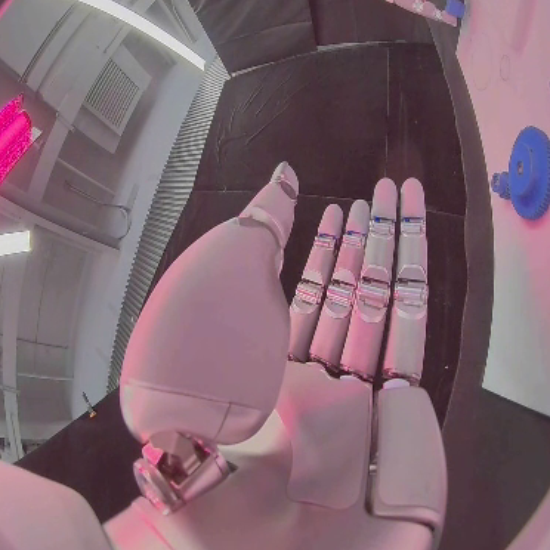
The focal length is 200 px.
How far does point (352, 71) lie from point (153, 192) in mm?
1678

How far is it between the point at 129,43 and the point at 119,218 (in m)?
1.539

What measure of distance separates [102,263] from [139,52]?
73.96 inches

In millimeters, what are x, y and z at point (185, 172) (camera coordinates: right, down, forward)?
(-651, -587, 1284)

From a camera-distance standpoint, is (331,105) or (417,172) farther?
(331,105)

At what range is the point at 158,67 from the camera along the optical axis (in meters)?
1.577

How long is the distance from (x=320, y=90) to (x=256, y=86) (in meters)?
0.438

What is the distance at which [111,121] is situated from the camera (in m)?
1.381

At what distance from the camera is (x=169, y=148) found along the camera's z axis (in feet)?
5.242

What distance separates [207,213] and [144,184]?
106.4cm

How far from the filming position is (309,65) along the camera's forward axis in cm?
86.4

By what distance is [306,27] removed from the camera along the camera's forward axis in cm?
76.8

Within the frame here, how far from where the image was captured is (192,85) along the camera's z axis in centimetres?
157.3

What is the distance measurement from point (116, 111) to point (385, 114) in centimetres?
236.0

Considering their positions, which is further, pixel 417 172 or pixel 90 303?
pixel 90 303

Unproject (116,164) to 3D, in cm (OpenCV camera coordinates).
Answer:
(-169.4, -89.2, 158.8)

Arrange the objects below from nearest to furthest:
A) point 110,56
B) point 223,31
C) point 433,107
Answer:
point 433,107 < point 223,31 < point 110,56

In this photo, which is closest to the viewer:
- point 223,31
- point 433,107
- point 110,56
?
point 433,107

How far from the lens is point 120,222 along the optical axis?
1564 millimetres

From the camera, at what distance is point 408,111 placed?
0.611 metres

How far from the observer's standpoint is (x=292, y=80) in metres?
0.895

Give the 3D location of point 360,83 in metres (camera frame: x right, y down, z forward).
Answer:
(0.416, -0.710, 0.725)

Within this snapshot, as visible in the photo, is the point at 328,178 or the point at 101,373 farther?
the point at 101,373
